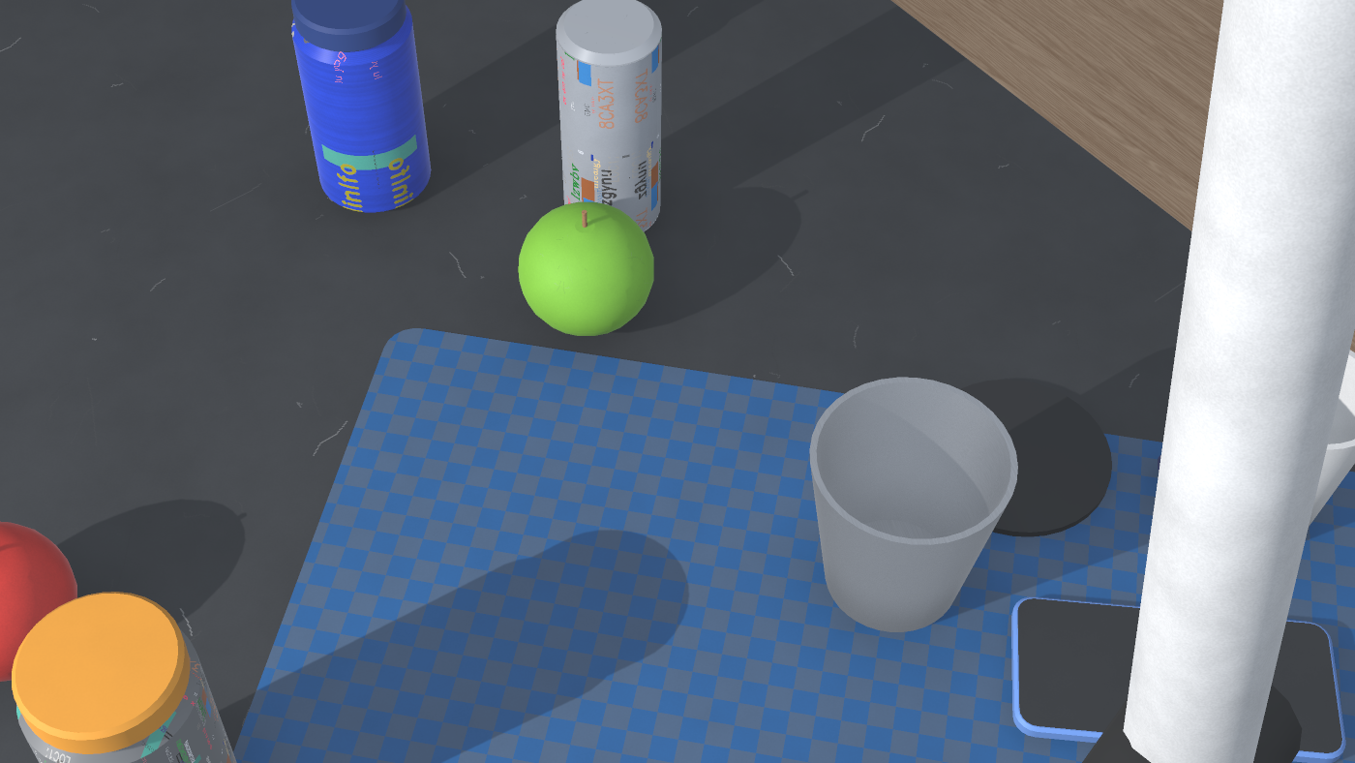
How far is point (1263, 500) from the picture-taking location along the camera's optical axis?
51.7cm

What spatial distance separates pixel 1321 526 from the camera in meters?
0.911

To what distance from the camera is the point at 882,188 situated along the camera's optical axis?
3.450 ft

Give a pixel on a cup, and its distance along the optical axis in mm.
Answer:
[908, 489], 889 mm

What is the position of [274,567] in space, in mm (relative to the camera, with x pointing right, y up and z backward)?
(-192, -89, -889)

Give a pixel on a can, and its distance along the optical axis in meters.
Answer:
[611, 106], 0.941 meters

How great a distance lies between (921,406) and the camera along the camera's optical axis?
0.852m

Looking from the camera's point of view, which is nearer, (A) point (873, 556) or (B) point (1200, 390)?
(B) point (1200, 390)

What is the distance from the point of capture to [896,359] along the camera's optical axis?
3.195ft

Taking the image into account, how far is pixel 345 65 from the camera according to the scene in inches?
37.14

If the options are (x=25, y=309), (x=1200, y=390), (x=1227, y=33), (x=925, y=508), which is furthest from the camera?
(x=25, y=309)

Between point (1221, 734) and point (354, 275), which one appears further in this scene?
point (354, 275)

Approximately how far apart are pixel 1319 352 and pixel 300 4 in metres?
0.612

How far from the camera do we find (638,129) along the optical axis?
3.148 ft

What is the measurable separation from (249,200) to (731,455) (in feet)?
1.039

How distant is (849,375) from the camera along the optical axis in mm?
967

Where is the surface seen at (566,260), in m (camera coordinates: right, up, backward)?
(-0.055, 0.060, -0.933)

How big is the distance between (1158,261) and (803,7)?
0.279 meters

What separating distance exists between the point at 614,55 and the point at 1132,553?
349 millimetres
